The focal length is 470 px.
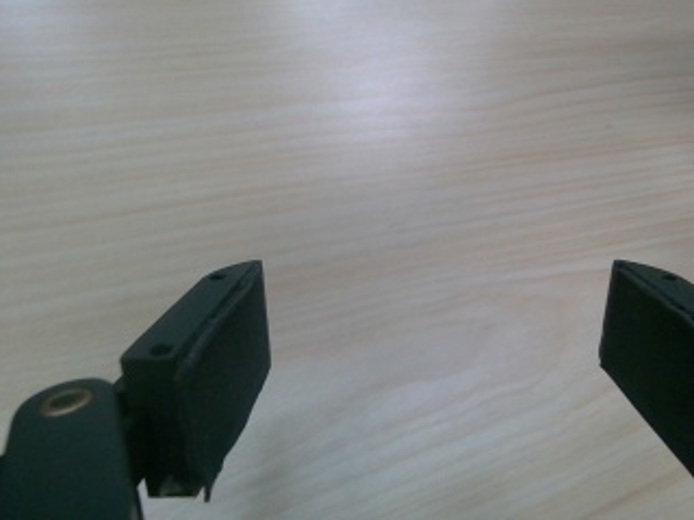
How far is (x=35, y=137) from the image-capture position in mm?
196

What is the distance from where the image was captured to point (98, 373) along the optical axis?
0.471 ft

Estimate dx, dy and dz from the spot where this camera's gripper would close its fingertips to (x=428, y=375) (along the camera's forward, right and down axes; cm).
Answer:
(3.5, 0.6, 2.9)

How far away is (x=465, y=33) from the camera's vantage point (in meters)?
0.266

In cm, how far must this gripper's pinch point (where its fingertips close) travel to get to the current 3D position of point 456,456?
5.5

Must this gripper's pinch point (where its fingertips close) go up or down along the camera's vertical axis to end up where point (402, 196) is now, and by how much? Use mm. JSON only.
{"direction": "up", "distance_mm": 34}

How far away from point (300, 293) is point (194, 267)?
38 millimetres

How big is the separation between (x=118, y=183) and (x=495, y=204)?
0.485ft

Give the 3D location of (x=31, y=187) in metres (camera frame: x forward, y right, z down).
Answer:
(0.181, -0.115, -0.027)

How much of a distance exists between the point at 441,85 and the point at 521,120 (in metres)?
0.044

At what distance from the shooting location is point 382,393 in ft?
0.473

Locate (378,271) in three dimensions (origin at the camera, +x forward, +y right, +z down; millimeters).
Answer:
(169, 12, 4)

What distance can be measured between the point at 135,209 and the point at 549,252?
15.7 cm

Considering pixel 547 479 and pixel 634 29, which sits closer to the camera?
pixel 547 479

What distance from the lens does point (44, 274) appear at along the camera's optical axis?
0.161m

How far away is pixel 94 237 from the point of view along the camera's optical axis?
17.1 cm

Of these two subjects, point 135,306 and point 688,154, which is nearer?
point 135,306

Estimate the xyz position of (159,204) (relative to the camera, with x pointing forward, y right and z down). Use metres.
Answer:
(0.180, -0.069, -0.020)

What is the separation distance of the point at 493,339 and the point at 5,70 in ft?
0.769

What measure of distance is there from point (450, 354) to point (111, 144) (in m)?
0.156

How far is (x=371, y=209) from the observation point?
0.186 m

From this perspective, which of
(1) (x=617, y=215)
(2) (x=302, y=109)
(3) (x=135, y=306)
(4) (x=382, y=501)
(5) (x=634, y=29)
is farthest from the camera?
(5) (x=634, y=29)

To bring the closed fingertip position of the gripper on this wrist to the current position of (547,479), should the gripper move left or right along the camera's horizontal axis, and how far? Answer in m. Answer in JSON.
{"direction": "right", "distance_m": 0.038}

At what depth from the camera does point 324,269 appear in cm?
16.9

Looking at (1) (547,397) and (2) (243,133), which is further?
(2) (243,133)

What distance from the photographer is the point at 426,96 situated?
0.751 feet

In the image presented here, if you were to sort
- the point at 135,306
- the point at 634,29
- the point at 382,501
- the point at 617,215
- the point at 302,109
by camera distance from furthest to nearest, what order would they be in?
the point at 634,29
the point at 302,109
the point at 617,215
the point at 135,306
the point at 382,501
